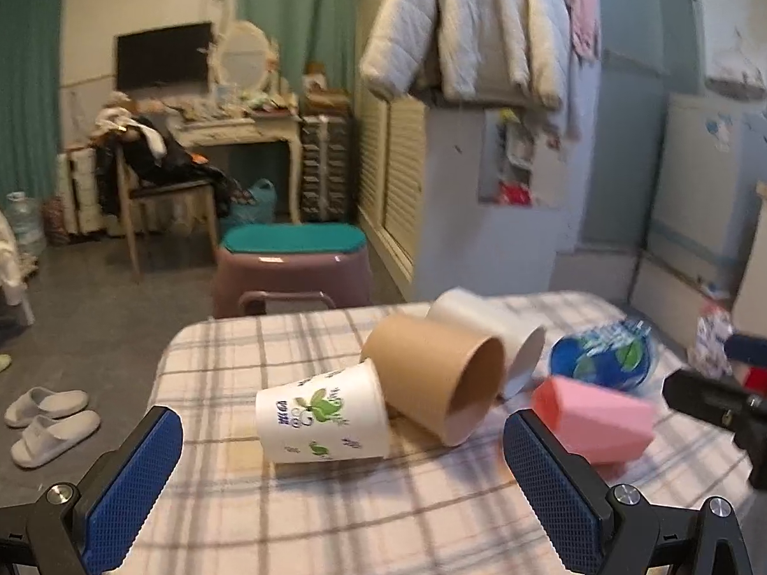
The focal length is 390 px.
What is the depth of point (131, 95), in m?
2.20
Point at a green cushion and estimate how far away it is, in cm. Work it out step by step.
Pixel: (283, 239)
Opposite edges: (223, 240), (365, 237)
Size in pixels = sqrt((365 - 223)**2 + (240 - 237)**2) = 142 px
True size ~ 31.2 cm
Depth = focal length * true size / size in pixels = 390 * 31.2 / 142 = 85.7 cm
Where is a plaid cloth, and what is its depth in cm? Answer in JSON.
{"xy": [407, 572], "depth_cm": 18.7}
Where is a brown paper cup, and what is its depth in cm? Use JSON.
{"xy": [443, 374], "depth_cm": 24.7}
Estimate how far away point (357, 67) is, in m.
2.33
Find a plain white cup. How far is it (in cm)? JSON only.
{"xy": [520, 333], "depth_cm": 29.9}
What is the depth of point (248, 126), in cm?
211.2
